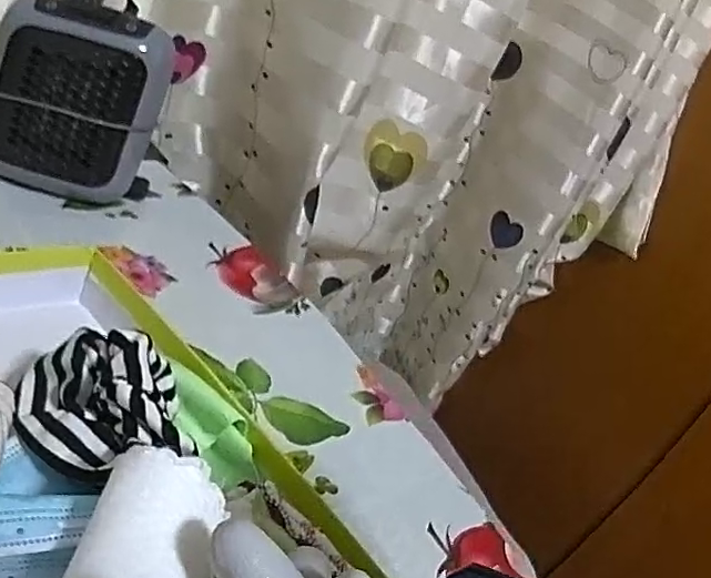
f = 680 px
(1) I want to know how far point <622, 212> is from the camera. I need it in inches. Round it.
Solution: 37
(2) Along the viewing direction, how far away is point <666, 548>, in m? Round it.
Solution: 0.88
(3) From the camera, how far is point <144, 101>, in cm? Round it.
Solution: 42
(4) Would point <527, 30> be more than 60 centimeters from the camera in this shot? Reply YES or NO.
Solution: YES
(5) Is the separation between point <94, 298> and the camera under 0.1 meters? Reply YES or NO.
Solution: NO
